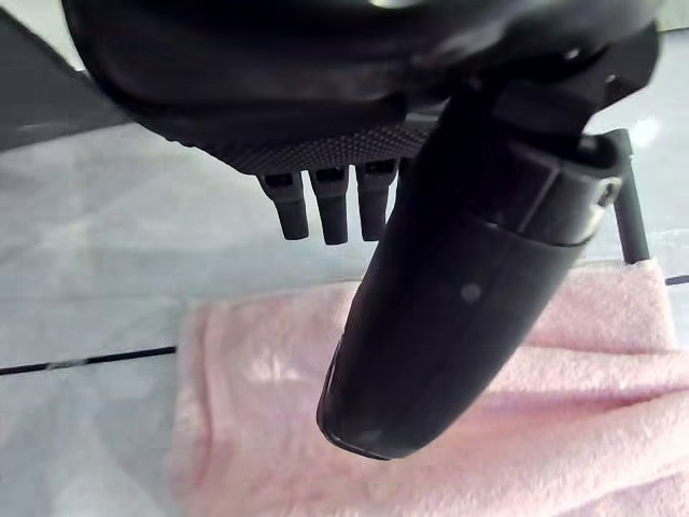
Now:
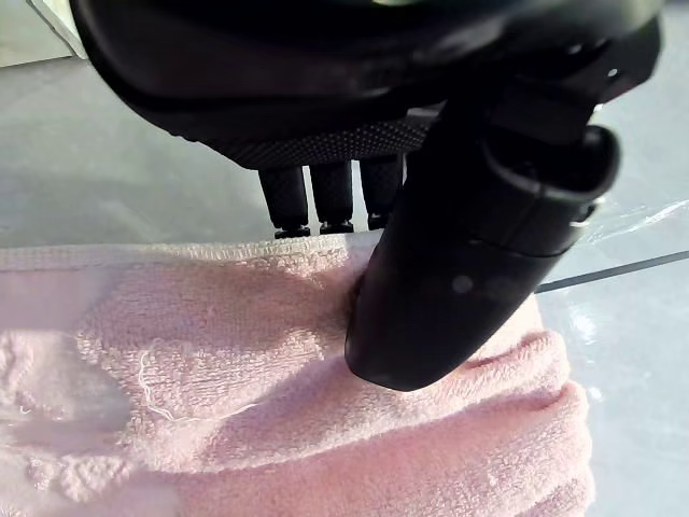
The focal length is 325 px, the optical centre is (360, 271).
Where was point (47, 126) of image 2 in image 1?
hidden
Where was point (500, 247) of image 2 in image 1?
on the gripper
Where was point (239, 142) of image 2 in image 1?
on the gripper
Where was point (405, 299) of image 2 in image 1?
on the gripper
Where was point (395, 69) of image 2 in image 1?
on the gripper
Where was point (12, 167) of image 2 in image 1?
hidden
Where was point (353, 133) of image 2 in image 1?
on the gripper
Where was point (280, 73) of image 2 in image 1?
on the gripper
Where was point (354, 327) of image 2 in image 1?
on the gripper
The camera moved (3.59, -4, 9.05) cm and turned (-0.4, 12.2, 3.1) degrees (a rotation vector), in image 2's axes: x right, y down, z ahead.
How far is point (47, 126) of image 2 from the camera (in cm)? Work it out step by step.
Match in image 1: hidden, so can't triangulate
Depth by eye: about 22.0 cm
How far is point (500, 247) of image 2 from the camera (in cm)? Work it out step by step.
Match in image 1: it moves with the camera, so can't triangulate
Depth by eye: about 6.1 cm
